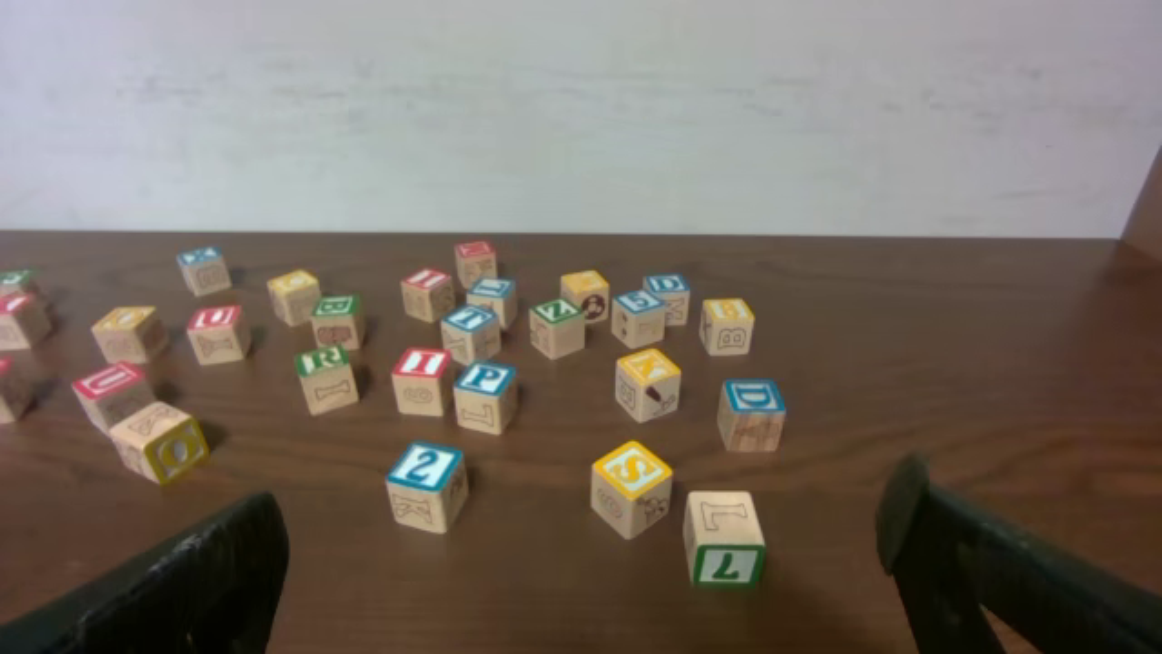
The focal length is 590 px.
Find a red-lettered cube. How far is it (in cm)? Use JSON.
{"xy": [215, 329], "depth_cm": 40.2}
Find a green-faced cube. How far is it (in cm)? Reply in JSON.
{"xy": [719, 527], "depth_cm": 25.8}
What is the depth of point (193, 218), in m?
0.617
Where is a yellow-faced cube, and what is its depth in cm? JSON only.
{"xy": [647, 380], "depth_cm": 34.7}
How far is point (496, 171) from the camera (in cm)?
58.3
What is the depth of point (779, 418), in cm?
32.5
